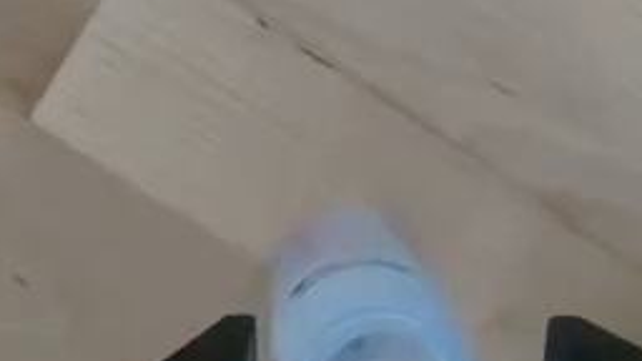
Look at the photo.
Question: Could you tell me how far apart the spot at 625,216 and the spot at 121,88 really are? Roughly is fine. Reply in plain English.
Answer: I get 118 mm.

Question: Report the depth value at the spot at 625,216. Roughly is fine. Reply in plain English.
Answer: Looks like 189 mm.

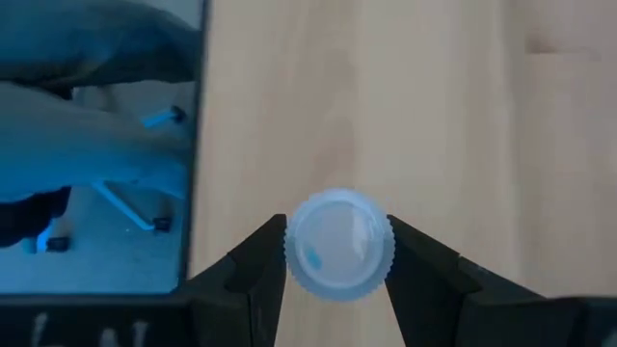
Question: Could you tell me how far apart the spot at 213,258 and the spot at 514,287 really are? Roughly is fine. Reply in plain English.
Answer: I get 168 mm.

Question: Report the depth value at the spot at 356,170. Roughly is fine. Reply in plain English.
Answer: Looks like 191 mm.

